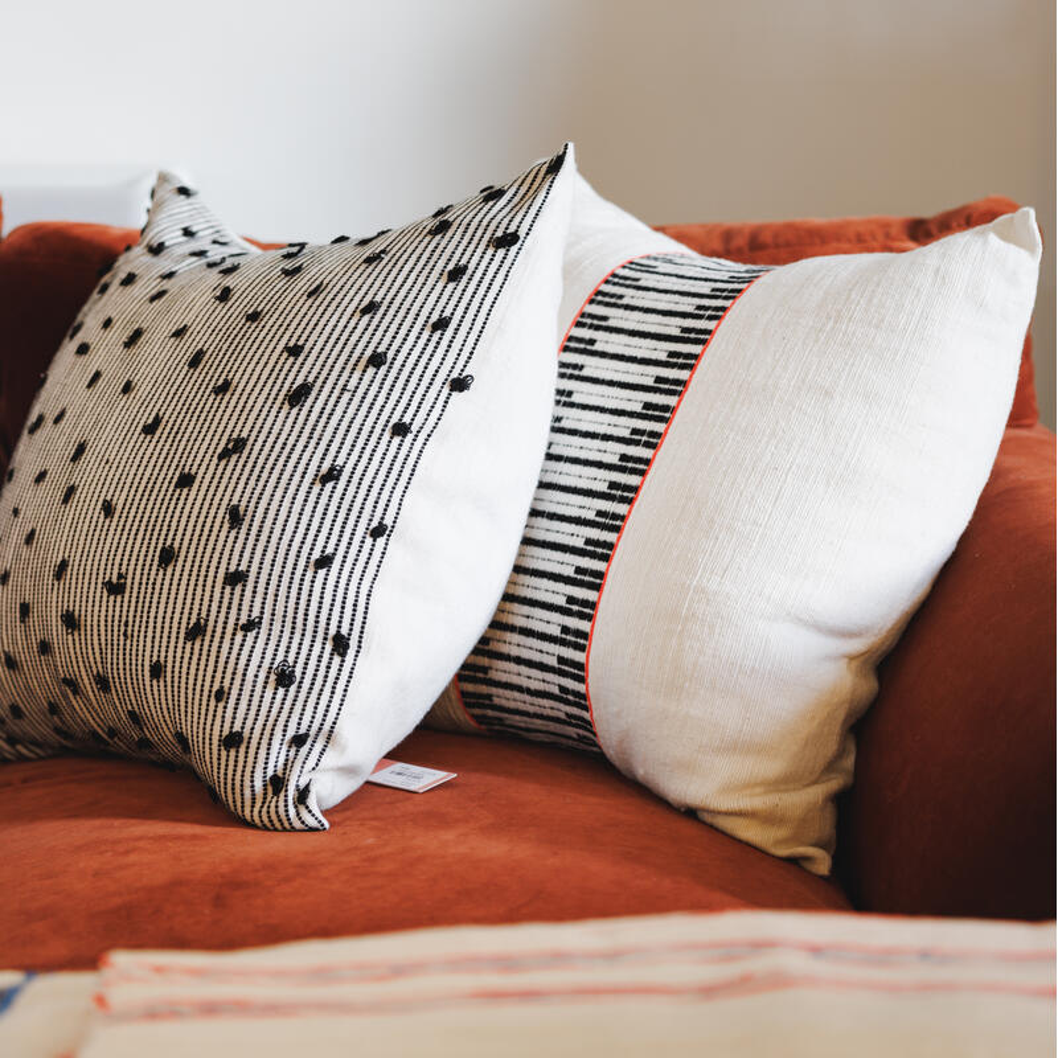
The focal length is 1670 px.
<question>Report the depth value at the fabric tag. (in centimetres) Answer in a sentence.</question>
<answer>In this image, the depth of the fabric tag is roughly 118.6 cm.</answer>
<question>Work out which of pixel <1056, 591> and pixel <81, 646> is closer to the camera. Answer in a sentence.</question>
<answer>Of pixel <1056, 591> and pixel <81, 646>, the camera is closer to pixel <1056, 591>.</answer>
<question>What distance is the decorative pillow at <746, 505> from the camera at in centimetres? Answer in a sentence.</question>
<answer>The camera is separated from the decorative pillow at <746, 505> by 111.1 cm.</answer>
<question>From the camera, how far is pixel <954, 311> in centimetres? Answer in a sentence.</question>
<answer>The estimated depth of pixel <954, 311> from the camera is 112.7 cm.</answer>
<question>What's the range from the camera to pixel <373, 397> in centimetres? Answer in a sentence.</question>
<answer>The camera sees pixel <373, 397> at a depth of 111.3 cm.</answer>
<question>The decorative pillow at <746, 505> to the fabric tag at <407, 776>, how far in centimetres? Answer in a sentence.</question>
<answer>Going straight from the decorative pillow at <746, 505> to the fabric tag at <407, 776> covers 30.9 cm.</answer>
